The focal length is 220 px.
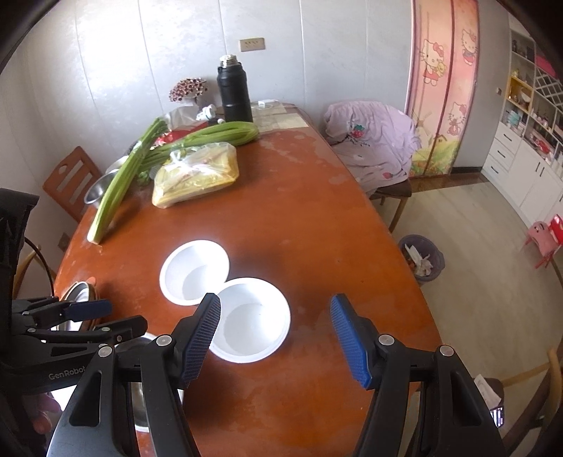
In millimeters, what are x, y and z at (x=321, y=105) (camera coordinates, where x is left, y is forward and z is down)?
(-252, 1061, -776)

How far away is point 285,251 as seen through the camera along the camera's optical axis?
1.175 ft

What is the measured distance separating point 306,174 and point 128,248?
0.441 m

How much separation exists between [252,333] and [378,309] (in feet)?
0.591

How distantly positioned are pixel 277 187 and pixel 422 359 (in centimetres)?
44.3

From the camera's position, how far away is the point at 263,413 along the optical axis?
0.203m

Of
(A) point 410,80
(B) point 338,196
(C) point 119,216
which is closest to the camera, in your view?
(B) point 338,196

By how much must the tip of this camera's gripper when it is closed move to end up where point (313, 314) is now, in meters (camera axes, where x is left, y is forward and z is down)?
(-0.049, 0.156, 0.066)

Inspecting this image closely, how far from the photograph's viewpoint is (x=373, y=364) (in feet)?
0.216

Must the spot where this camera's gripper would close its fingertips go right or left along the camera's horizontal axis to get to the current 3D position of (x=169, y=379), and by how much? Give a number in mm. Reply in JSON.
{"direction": "left", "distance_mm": 38}

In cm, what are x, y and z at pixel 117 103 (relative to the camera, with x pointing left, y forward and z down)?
(86.0, 74.8, -73.5)

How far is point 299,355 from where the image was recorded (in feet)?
0.822

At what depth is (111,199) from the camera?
0.419 meters

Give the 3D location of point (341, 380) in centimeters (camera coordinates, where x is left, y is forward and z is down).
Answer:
(-8.0, 22.2, 17.5)

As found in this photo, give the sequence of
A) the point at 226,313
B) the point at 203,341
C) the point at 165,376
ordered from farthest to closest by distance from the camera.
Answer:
1. the point at 226,313
2. the point at 203,341
3. the point at 165,376

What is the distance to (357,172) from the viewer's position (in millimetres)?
999

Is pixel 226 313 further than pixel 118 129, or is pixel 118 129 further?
pixel 118 129

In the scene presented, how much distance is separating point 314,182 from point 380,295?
0.289m

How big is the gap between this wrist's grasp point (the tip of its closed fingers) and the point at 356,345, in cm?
6.1

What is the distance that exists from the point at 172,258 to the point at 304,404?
10.73 inches

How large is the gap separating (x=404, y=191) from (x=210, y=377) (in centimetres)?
109.5

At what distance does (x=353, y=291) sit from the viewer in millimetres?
301

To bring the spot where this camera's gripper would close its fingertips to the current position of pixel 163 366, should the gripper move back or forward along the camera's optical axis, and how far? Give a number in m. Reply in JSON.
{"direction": "back", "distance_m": 0.070}

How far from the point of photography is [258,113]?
815 millimetres

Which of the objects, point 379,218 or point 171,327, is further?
point 379,218

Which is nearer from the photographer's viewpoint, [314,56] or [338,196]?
[338,196]

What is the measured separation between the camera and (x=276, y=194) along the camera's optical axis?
45.5 centimetres
